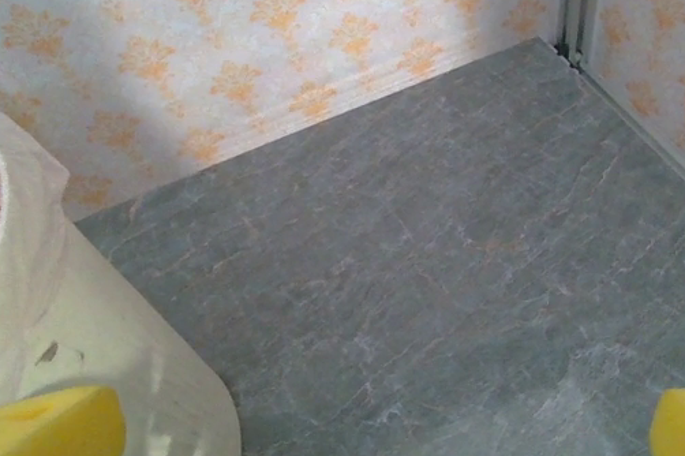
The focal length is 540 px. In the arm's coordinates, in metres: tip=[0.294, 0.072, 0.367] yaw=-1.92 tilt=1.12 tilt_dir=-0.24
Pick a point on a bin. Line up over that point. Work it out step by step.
Bin: at (51, 320)
Going straight down, the gripper lands: below the picture
Gap right in the picture ≈ -0.178 m
Gap up in the picture ≈ 0.080 m
Picture right, in the arm's axes = (cos(yaw), sin(yaw)) = (cos(-1.92), sin(-1.92)) = (-0.342, -0.940)
Picture up, in the arm's axes = (-sin(yaw), cos(yaw)) = (0.940, -0.342)
Move = gap right × picture right + gap up × picture up = -0.178 × (-0.342, -0.940) + 0.080 × (0.940, -0.342) = (0.136, 0.140) m
Target = tip + move = (0.294, 0.072) + (0.136, 0.140) = (0.430, 0.212) m
Length of the move = √(0.136² + 0.140²) = 0.195 m
Lined up before moving (within 0.02 m)? 0.195 ≥ 0.02, so no
